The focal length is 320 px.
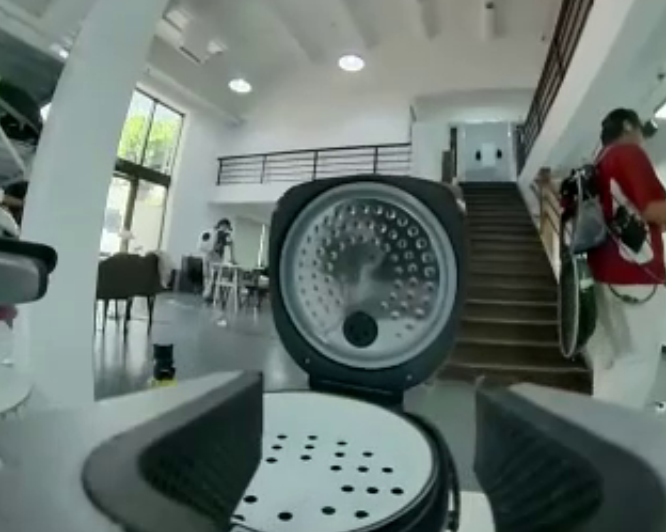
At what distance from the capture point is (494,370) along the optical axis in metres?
2.286

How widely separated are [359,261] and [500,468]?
1.073 ft

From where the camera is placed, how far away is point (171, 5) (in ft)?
14.823

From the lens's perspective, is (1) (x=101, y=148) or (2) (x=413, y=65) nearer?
(1) (x=101, y=148)

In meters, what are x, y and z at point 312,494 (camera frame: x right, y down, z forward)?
(-0.021, 0.204, 0.263)

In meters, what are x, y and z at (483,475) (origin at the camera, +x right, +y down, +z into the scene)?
(0.050, 0.074, 0.096)

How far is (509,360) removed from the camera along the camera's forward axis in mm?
2332

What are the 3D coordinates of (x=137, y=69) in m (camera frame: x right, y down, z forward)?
(-0.848, -0.790, 1.100)

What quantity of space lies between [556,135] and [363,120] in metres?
4.441

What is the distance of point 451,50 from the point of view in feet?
18.330

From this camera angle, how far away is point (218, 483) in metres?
0.090

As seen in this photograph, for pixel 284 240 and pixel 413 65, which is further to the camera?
pixel 413 65

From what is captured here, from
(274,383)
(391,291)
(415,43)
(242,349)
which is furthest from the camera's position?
(415,43)

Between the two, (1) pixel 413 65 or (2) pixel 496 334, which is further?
(1) pixel 413 65

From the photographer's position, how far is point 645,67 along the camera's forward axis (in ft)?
5.007

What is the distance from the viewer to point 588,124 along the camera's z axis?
2.434 meters

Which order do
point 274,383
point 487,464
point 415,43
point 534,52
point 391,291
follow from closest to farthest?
point 487,464 < point 391,291 < point 274,383 < point 534,52 < point 415,43

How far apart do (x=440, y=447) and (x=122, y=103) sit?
4.875 feet

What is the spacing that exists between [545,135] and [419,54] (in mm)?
3934

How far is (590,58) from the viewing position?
1716 mm

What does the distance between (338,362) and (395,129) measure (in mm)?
6775

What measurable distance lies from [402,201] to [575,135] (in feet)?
12.044

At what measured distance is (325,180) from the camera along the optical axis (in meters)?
0.404
